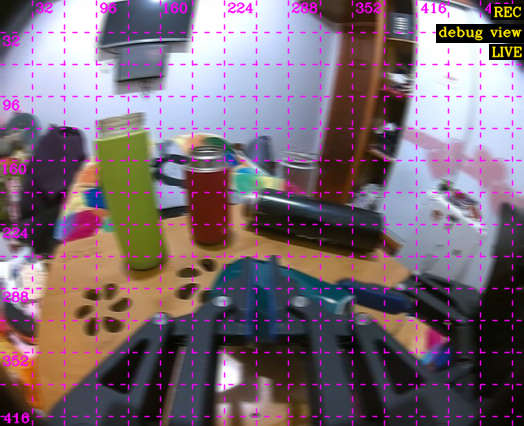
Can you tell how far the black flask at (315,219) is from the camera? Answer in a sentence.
That's 27.0 cm.
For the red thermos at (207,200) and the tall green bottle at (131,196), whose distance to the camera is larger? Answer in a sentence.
It's the red thermos.
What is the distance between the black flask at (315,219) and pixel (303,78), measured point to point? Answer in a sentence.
They're about 221.1 cm apart.
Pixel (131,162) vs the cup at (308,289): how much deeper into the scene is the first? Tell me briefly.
4.7 cm, approximately.
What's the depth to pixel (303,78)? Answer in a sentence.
The depth is 185.3 cm.
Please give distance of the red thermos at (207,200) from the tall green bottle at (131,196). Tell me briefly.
Just about 9.3 cm.
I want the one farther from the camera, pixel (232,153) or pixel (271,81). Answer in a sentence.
Pixel (271,81) is further.
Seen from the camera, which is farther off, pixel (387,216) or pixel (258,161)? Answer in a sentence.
The more distant is pixel (258,161).
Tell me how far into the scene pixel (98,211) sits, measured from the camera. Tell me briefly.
45.2 cm, roughly.
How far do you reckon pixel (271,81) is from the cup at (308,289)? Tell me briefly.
208.0 cm
